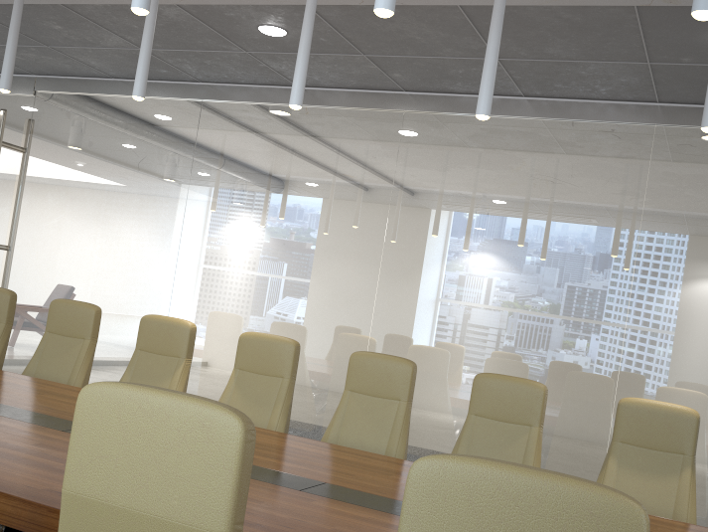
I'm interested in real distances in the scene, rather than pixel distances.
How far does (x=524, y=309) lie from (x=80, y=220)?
442 cm

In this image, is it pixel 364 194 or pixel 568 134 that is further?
pixel 364 194

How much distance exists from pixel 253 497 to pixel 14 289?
251 inches

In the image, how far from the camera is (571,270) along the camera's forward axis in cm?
673

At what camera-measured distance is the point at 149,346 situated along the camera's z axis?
236 inches

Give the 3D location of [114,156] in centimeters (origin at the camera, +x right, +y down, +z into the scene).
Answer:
(-231, -105, 850)

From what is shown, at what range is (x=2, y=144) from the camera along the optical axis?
8897 mm

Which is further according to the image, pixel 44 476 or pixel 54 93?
pixel 54 93

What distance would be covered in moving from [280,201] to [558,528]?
6.40 metres

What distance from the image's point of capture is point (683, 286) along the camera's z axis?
6407mm

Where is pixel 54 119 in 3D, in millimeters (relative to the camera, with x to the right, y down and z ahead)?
(-3002, -1459, 8836)

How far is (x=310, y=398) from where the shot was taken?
7.44m

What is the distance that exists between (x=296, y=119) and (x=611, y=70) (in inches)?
113

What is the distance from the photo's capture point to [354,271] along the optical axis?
7410 mm

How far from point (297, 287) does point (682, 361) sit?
3.16m

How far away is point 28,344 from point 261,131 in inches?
126

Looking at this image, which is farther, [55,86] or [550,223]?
[55,86]

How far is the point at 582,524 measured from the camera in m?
1.50

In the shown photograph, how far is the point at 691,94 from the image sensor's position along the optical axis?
6.27 meters

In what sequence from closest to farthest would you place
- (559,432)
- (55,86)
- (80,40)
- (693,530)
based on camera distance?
(693,530) → (559,432) → (80,40) → (55,86)

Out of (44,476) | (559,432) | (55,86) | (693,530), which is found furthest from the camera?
(55,86)

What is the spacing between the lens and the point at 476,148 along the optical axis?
23.4 feet

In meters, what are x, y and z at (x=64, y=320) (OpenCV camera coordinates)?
(-2.08, 0.39, 6.30)
